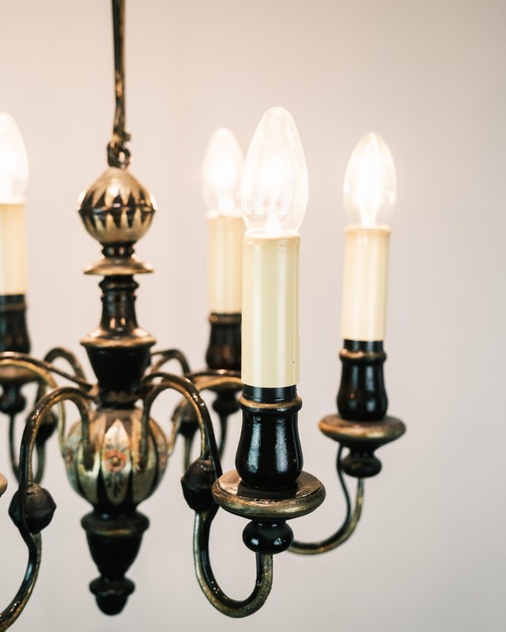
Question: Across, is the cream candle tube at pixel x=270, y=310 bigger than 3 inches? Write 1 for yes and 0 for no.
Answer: 0

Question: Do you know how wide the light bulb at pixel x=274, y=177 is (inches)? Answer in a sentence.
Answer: From the image, the width of the light bulb at pixel x=274, y=177 is estimated at 1.3 inches.

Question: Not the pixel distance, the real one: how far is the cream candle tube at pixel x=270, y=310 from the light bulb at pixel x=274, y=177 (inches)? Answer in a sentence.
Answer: A string stretched from the cream candle tube at pixel x=270, y=310 to the light bulb at pixel x=274, y=177 would measure 2.8 inches.

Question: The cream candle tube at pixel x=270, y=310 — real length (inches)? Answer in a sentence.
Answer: The length of the cream candle tube at pixel x=270, y=310 is about 3.1 inches.

